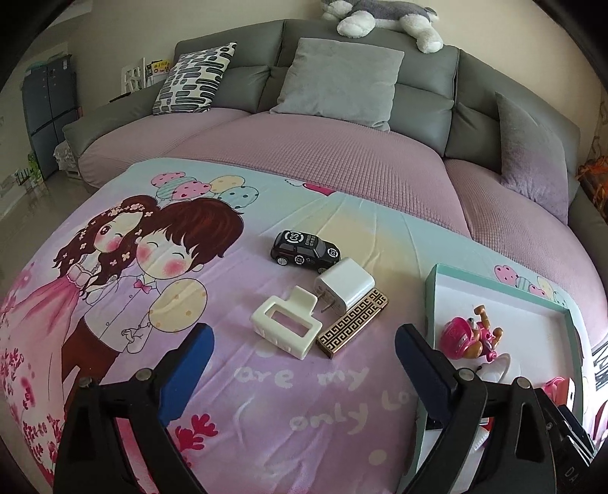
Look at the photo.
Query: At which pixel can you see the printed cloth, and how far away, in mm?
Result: [236, 399], 155 mm
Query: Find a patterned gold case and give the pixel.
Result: [352, 323]
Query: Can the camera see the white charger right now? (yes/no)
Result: Yes.
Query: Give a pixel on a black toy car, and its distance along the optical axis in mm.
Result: [306, 248], 232 mm
